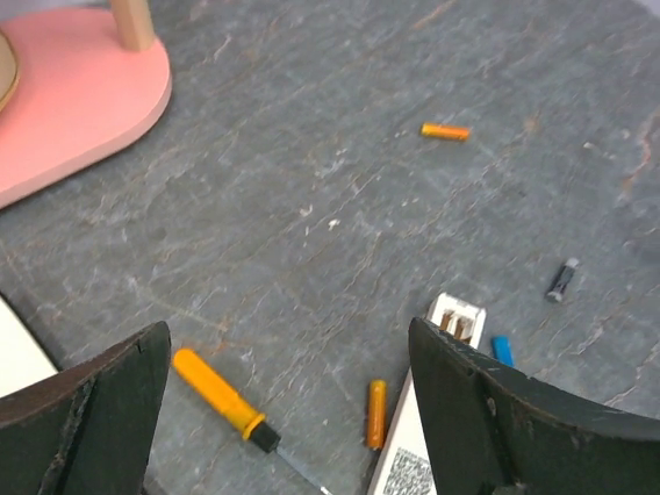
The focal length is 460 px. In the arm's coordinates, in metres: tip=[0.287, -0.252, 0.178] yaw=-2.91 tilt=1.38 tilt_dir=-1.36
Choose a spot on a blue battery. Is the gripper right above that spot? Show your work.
Blue battery: at (501, 344)
Spot straight below the gripper: (276, 428)
Error right in the image ≈ 0.160 m
Error up in the image ≈ 0.058 m
Image right, in the arm's axes = (cos(yaw), sin(yaw)) = (cos(-2.91), sin(-2.91)) = (-0.973, -0.230)
Image up, in the arm's axes = (-sin(yaw), cos(yaw)) = (0.230, -0.973)
Move = error right * image right + error up * image up = 0.160 * (-0.973, -0.230) + 0.058 * (0.230, -0.973) = (-0.142, -0.093) m
New position = tip + move = (0.287, -0.252) + (-0.142, -0.093) = (0.145, -0.345) m
Length of the move = sqrt((-0.142)^2 + (-0.093)^2) = 0.170 m
Lined up (within 0.02 m)? 0.170 >= 0.02, so no
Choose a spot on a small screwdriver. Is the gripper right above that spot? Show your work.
Small screwdriver: at (193, 370)
Spot straight below the gripper: (276, 428)
Error right in the image ≈ -0.053 m
Error up in the image ≈ 0.035 m
Image right, in the arm's axes = (cos(yaw), sin(yaw)) = (cos(-2.91), sin(-2.91)) = (-0.973, -0.230)
Image up, in the arm's axes = (-sin(yaw), cos(yaw)) = (0.230, -0.973)
Move = error right * image right + error up * image up = -0.053 * (-0.973, -0.230) + 0.035 * (0.230, -0.973) = (0.060, -0.022) m
New position = tip + move = (0.287, -0.252) + (0.060, -0.022) = (0.347, -0.274) m
Length of the move = sqrt(0.060^2 + (-0.022)^2) = 0.064 m
Lined up (within 0.02 m)? 0.064 >= 0.02, so no
